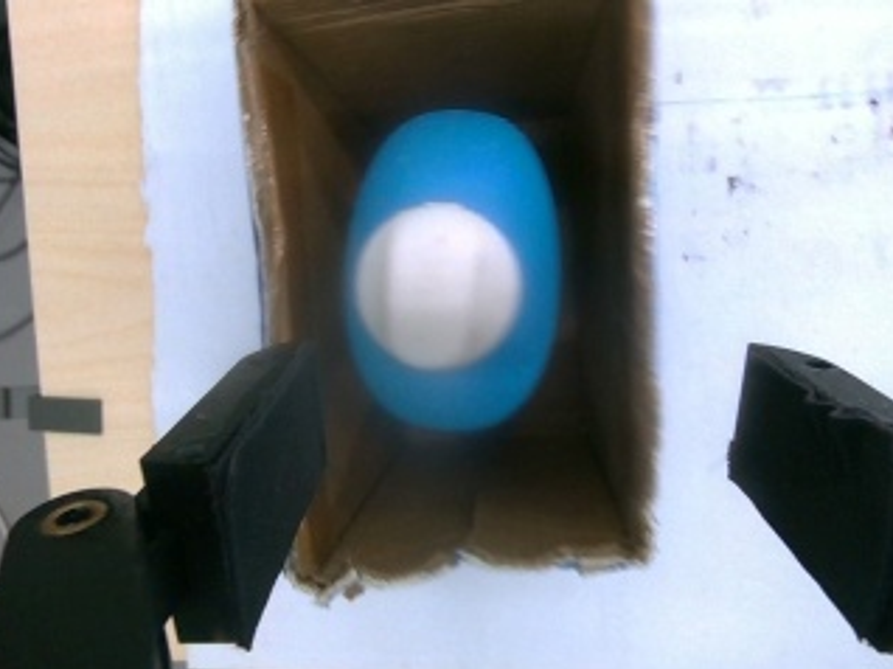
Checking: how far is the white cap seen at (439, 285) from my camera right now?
117 mm.
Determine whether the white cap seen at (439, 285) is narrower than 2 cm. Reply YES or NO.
NO.
